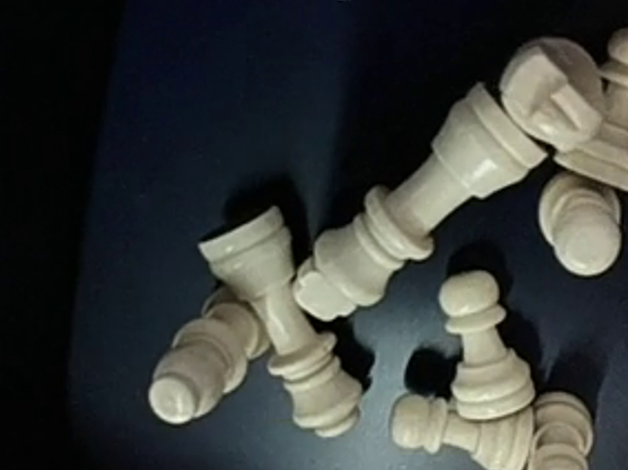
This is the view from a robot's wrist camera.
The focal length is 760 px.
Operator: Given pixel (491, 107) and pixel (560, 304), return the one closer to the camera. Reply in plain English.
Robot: Pixel (491, 107), it seems.
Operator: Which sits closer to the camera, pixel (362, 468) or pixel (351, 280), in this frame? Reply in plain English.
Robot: Pixel (351, 280) is closer to the camera.
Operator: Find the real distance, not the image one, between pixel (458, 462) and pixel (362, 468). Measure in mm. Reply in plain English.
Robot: It's about 22 millimetres.
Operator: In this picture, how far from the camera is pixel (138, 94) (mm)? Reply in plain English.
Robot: The camera is 158 millimetres from pixel (138, 94).
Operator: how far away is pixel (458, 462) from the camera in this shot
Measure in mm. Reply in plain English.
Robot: The camera is 161 millimetres from pixel (458, 462).
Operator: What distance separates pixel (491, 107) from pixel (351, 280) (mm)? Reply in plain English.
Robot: I get 41 millimetres.
